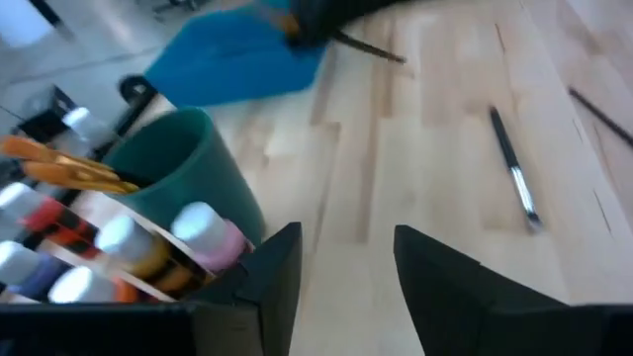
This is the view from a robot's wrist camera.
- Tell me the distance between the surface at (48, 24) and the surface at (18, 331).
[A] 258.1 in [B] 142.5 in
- [A] 258.1 in
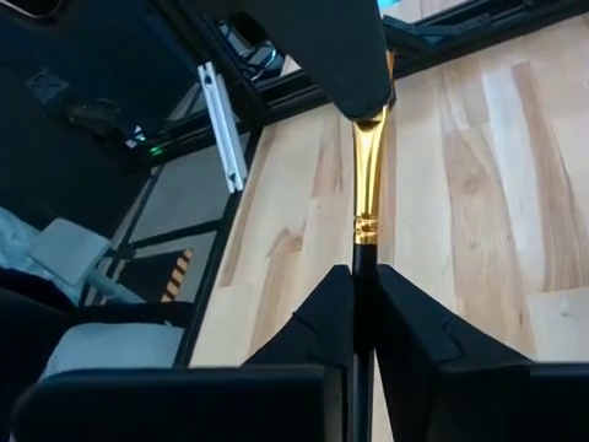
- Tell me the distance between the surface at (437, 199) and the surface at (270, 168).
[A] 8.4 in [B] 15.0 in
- [A] 8.4 in
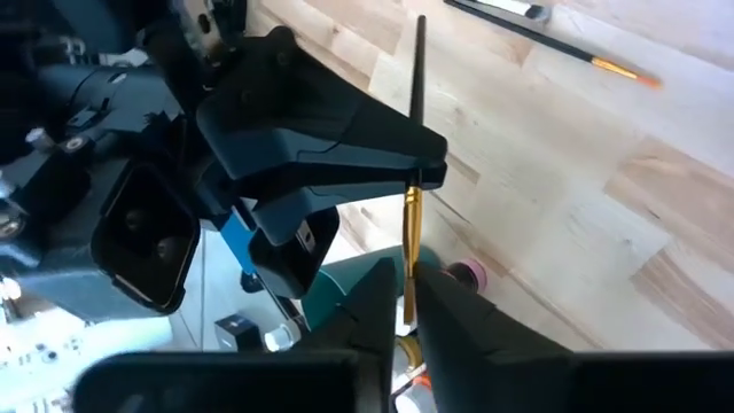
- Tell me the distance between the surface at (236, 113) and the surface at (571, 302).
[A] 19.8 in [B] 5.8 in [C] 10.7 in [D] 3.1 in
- [C] 10.7 in
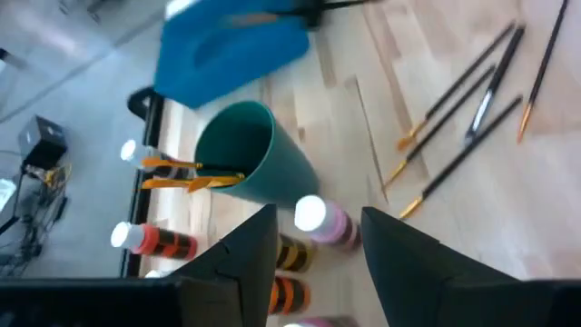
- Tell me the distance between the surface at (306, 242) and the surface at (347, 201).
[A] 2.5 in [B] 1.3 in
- [A] 2.5 in
